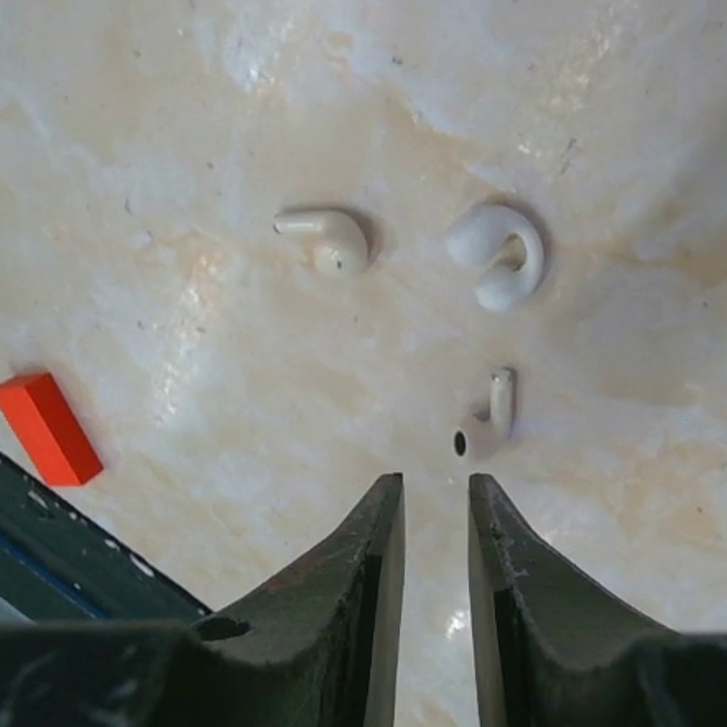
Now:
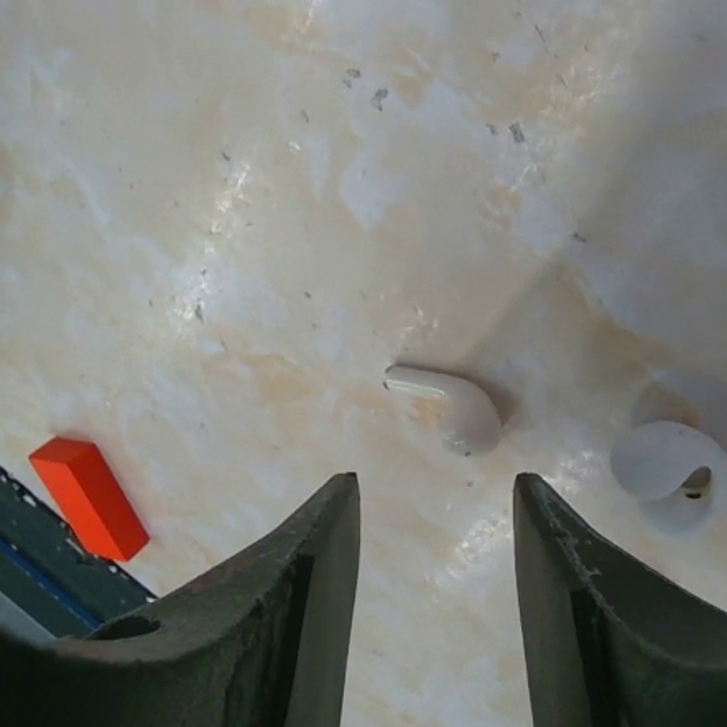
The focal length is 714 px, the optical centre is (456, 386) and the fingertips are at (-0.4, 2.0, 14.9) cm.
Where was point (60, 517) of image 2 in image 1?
[22, 467]
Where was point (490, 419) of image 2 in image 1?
[358, 243]
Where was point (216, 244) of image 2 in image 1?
[136, 136]
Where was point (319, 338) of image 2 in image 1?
[223, 204]
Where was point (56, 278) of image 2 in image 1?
[10, 203]
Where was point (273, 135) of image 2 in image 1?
[170, 25]
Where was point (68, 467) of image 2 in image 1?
[26, 391]
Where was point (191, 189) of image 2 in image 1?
[113, 90]
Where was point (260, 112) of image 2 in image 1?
[160, 8]
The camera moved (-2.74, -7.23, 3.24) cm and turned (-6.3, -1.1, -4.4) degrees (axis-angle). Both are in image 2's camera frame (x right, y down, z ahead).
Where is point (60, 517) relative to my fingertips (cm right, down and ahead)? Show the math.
Same point in image 1: (22, 467)
Lens distortion: small
With the camera's turn undone = (22, 467) rotated by (6.3, 1.1, 4.4) degrees = (40, 355)
Shift in y = 355 − 517 = -162 px
Pixels from centre = 355 − 386 = -31 px
Depth = (focal length × move down − pixels from centre × move ahead) ÷ shift = (714 × (-7.23) − (-31) × 3.24) ÷ (-162) = (-5162.22 − (-100.44)) ÷ (-162) = -5061.78 ÷ (-162) = 31.2 cm
Right of the camera ≈ -17.5 cm
Down from the camera ≈ 5.8 cm
Offset = (right, down, depth) − fingertips = (-17.5, 5.8, 31.2) − (-0.4, 2.0, 14.9) = (-17.1, 3.8, 16.3) cm
Would closing now pinch that exact spot? no
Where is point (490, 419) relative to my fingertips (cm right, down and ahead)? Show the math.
Same point in image 1: (358, 243)
Lens distortion: small
With the camera's turn undone = (358, 243) rotated by (6.3, 1.1, 4.4) degrees = (384, 153)
Shift in y = 153 − 419 = -266 px
Pixels from centre = 153 − 386 = -233 px
Depth = (focal length × move down − pixels from centre × move ahead) ÷ shift = (714 × (-7.23) − (-233) × 3.24) ÷ (-266) = (-5162.22 − (-754.92)) ÷ (-266) = -4407.3 ÷ (-266) = 16.6 cm
Right of the camera = (x − centre x) × depth ÷ focal length = (490 − 456) × 16.6 ÷ 714 = 0.8 cm
Down from the camera = (y − centre y) × depth ÷ focal length = (419 − 386) × 16.6 ÷ 714 = 0.8 cm
Offset = (right, down, depth) − fingertips = (0.8, 0.8, 16.6) − (-0.4, 2.0, 14.9) = (1.2, -1.2, 1.7) cm
Would closing now pinch that exact spot? no
